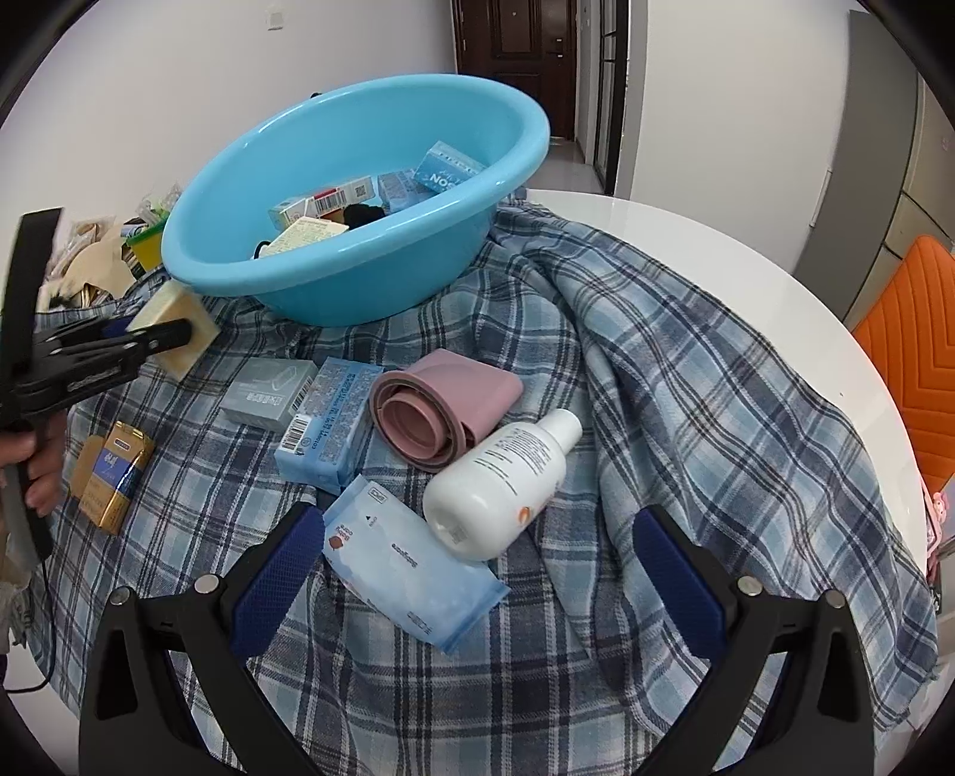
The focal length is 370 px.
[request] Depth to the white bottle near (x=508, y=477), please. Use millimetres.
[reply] 131 millimetres
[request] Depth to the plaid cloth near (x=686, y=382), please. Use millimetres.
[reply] 198 millimetres
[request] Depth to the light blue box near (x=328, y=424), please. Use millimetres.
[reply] 187 millimetres
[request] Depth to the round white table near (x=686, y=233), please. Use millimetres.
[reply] 357 millimetres
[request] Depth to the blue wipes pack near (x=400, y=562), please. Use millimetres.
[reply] 144 millimetres
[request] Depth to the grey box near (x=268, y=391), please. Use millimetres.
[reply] 203 millimetres
